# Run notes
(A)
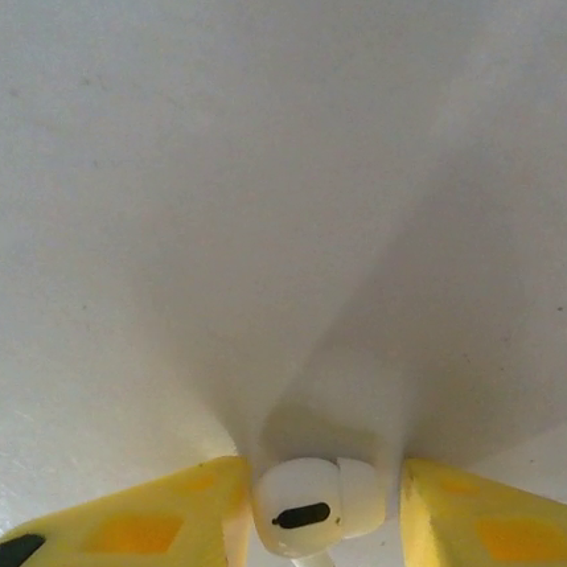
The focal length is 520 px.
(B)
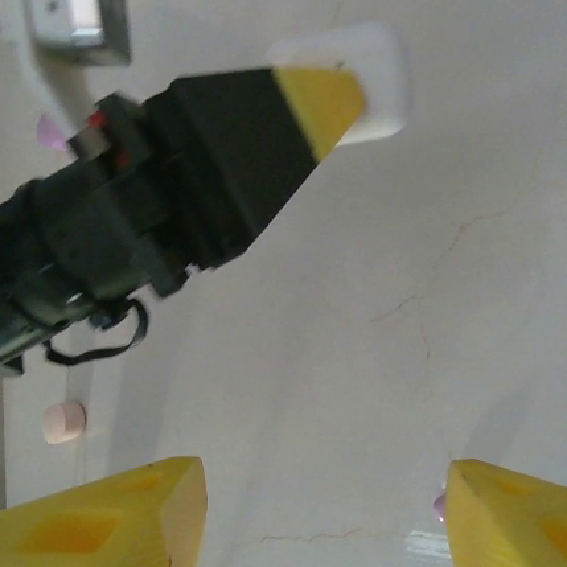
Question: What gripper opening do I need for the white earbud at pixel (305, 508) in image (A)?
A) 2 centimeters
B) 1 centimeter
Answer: A) 2 centimeters

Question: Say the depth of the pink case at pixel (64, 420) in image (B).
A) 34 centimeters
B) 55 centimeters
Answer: B) 55 centimeters

